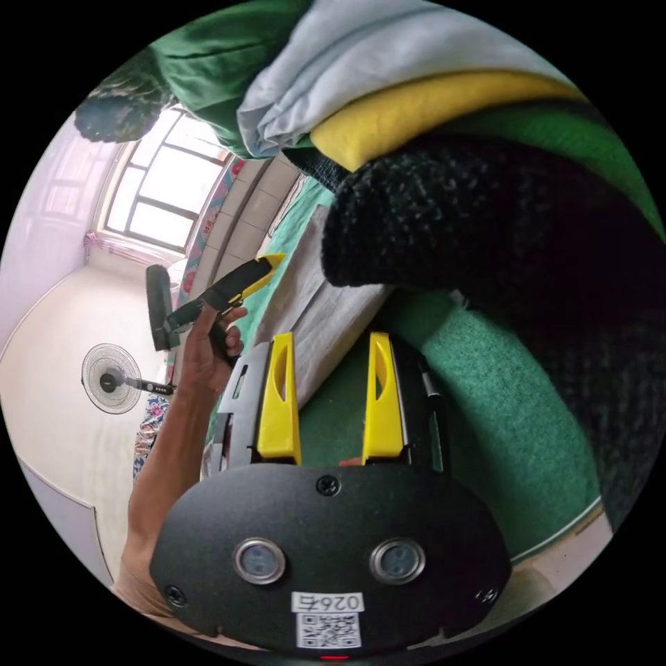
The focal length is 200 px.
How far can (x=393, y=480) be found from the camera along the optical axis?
0.045m

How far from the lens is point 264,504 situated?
39 mm

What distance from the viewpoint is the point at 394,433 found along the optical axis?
0.066 metres

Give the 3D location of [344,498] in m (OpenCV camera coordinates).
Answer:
(0.002, 0.042, 0.042)

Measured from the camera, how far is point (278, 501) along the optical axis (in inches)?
1.59

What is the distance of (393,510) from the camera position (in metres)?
0.038

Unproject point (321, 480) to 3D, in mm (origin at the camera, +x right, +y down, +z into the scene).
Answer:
(-4, 39, 46)

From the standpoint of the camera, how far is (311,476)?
47 mm

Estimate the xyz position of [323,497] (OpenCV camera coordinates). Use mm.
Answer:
(-3, 42, 42)

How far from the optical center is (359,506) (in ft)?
0.131

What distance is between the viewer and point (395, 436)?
0.064 metres

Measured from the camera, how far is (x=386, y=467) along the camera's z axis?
0.158ft
